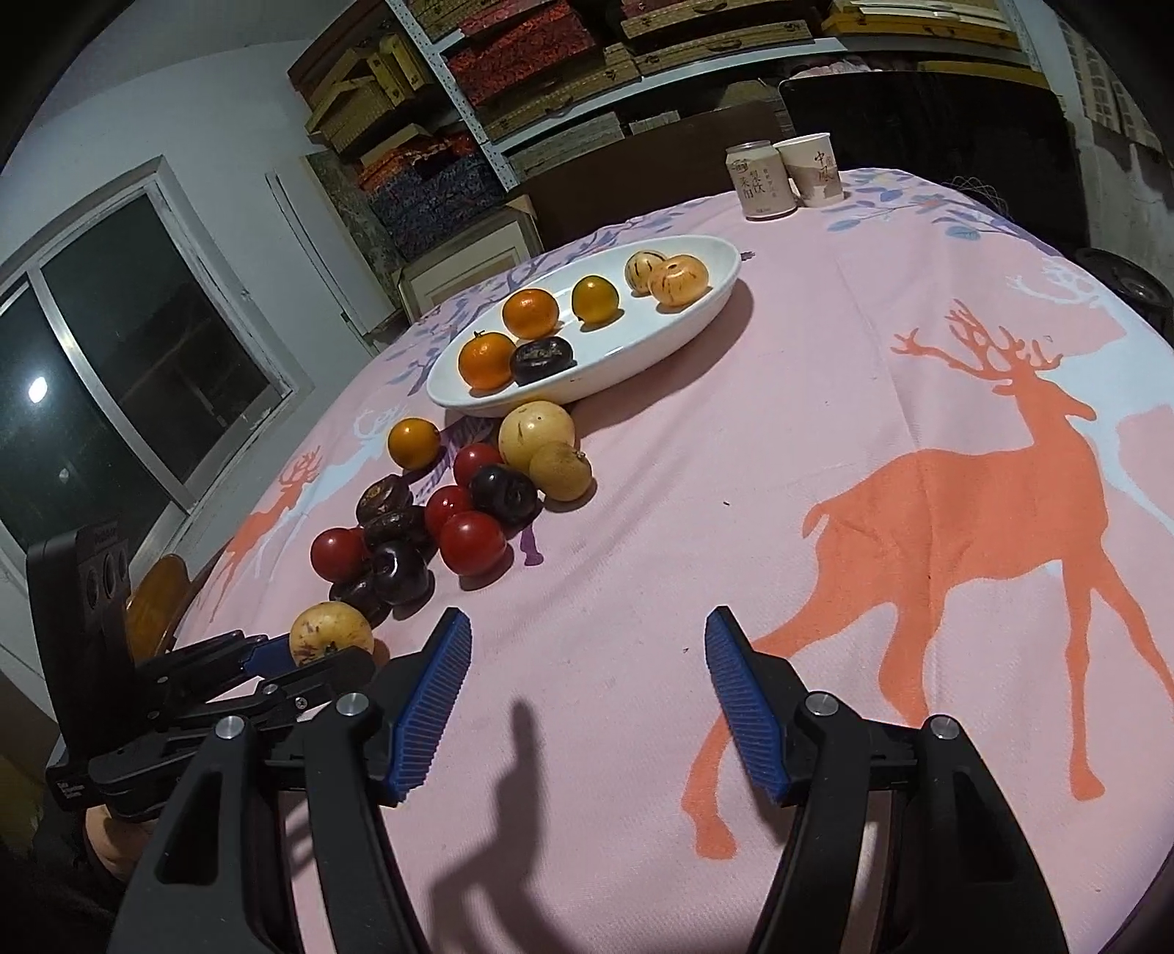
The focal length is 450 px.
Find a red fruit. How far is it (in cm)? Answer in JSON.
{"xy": [470, 538], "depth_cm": 19.3}
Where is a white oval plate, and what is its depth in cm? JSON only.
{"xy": [613, 352], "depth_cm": 22.2}
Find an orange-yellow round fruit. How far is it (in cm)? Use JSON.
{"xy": [532, 310], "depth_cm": 34.7}
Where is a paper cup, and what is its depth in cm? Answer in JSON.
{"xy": [808, 157], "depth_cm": 34.5}
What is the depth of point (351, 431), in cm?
44.2
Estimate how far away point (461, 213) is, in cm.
140.1
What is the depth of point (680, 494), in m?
0.186
